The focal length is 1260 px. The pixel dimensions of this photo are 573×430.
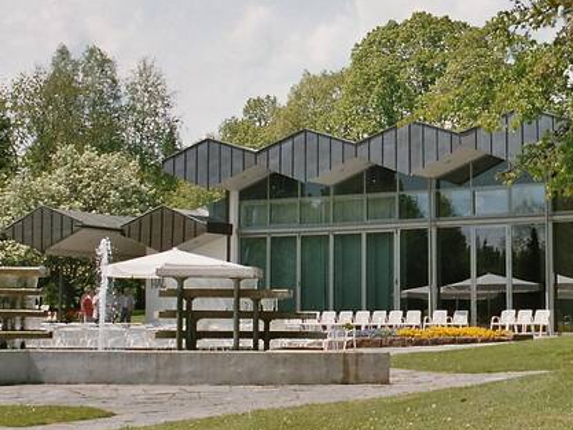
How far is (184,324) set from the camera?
2239cm

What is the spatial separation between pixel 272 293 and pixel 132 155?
47.2 meters

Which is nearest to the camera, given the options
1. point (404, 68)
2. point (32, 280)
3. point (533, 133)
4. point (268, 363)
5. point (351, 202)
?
point (268, 363)

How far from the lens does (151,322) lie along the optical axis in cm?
3764

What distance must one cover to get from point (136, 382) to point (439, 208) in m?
16.4

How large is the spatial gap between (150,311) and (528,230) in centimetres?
1346

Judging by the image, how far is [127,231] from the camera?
1437 inches

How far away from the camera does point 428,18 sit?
55479 millimetres

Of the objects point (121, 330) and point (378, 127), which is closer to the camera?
point (121, 330)

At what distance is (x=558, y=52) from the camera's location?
18.0 metres

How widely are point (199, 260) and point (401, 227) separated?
14468 mm

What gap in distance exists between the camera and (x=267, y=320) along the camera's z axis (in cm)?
1947

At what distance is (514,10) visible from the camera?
18861 millimetres

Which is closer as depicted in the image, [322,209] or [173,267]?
[173,267]

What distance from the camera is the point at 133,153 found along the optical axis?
66775 mm

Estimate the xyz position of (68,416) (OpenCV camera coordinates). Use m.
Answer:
(-2.33, 2.16, 13.83)

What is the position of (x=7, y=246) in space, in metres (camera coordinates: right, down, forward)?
(-10.04, 1.12, 46.39)

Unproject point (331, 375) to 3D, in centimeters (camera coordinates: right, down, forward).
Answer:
(62, 217, 1712)

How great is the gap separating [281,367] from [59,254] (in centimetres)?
2224

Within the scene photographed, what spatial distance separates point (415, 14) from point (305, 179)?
2417 cm

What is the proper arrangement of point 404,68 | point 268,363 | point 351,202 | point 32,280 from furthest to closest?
point 404,68, point 351,202, point 32,280, point 268,363

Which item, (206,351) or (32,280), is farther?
(32,280)

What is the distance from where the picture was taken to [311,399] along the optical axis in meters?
14.8
